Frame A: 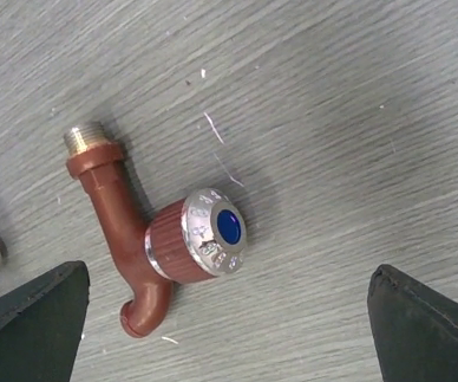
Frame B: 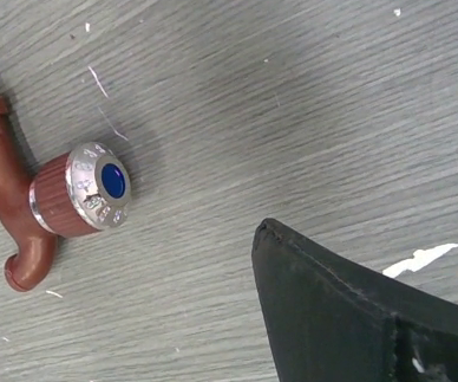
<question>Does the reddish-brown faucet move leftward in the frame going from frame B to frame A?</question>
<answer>no</answer>
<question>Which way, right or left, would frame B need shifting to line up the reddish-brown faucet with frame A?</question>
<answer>right</answer>
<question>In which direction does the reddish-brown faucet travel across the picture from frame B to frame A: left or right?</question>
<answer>right</answer>
